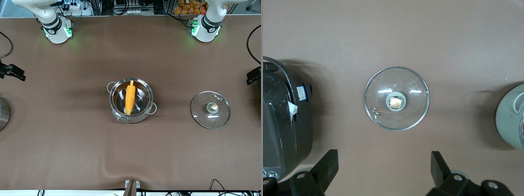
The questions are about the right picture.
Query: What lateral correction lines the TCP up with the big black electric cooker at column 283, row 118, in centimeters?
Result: Left by 30.3cm
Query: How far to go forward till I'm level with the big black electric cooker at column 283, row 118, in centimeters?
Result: 27.5cm
